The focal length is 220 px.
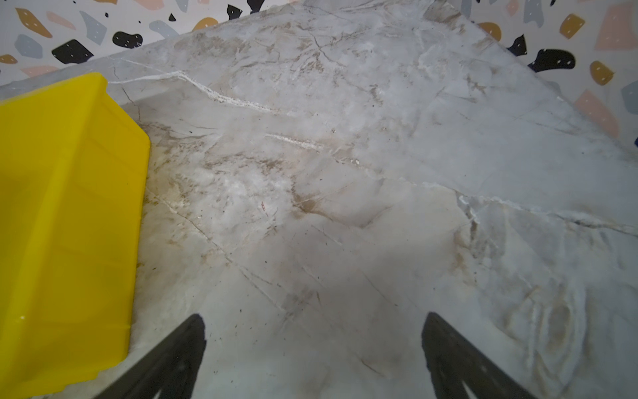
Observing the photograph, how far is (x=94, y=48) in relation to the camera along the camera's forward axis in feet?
1.324

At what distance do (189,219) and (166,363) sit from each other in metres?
0.161

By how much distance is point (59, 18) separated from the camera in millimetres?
361

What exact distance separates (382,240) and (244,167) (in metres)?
0.151

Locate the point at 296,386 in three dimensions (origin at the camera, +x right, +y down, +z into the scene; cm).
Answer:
(-1.1, 11.4, 14.4)

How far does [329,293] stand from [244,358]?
71 mm

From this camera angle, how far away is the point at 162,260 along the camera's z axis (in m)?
0.196

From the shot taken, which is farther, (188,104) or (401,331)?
(188,104)

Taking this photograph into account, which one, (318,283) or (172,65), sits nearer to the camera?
(318,283)

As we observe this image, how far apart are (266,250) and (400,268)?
0.351 feet

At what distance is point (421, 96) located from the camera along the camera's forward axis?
246 mm

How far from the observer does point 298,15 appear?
0.366m

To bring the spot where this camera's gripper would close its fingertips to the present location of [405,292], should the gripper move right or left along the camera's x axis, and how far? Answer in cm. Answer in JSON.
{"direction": "right", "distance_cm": 6.6}

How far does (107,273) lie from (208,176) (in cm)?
10.8

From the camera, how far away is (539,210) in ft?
0.574

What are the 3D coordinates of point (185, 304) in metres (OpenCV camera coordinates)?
(-0.101, 0.080, 0.177)

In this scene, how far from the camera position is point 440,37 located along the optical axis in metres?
0.291

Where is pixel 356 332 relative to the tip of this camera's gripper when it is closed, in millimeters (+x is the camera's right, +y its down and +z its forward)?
(30, 36, 59)

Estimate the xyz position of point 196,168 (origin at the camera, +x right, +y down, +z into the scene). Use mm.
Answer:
(-126, -28, 240)

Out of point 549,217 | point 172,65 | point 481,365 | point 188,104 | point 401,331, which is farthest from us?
point 172,65

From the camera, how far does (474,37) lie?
0.282 metres

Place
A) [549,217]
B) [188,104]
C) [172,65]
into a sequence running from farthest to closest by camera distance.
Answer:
[172,65] > [188,104] > [549,217]

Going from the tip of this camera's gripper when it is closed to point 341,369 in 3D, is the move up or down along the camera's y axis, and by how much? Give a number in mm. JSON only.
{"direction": "down", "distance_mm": 54}

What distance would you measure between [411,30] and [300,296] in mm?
345

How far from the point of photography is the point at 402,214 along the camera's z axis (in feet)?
0.616

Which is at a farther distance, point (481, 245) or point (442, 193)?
point (442, 193)

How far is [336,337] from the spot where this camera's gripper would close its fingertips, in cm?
7.3
